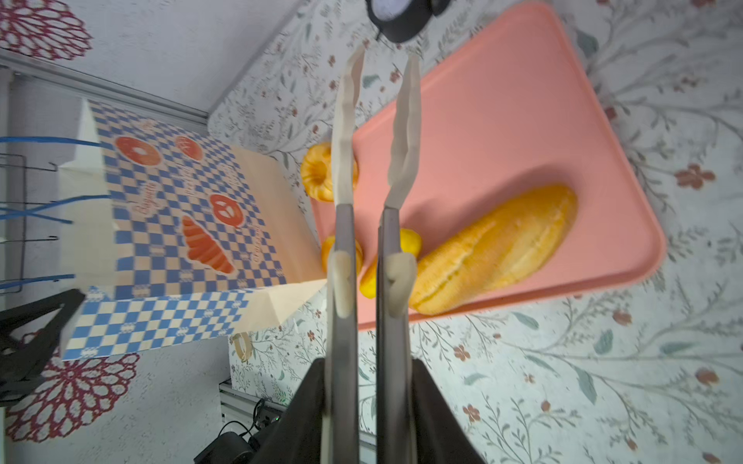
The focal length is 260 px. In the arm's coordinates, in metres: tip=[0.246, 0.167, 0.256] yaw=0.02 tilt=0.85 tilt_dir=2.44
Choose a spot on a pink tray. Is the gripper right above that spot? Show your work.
Pink tray: at (517, 129)
Going straight down, the gripper lands at: (510, 286)
Gap right in the picture ≈ 0.012 m
Gap up in the picture ≈ 0.153 m
Picture right, in the arm's axes = (cos(yaw), sin(yaw)) = (cos(0.02), sin(0.02)) = (1.000, 0.020)
Picture up, in the arm's axes = (-sin(yaw), cos(yaw)) = (-0.020, 1.000)
Move = gap right × picture right + gap up × picture up = 0.012 × (1.000, 0.020) + 0.153 × (-0.020, 1.000) = (0.009, 0.153) m
Target = tip + move = (0.246, 0.167) + (0.009, 0.153) = (0.255, 0.320) m
Distance to move = √(0.009² + 0.153²) = 0.153 m
Lined up (within 0.02 m)? 0.153 ≥ 0.02, so no
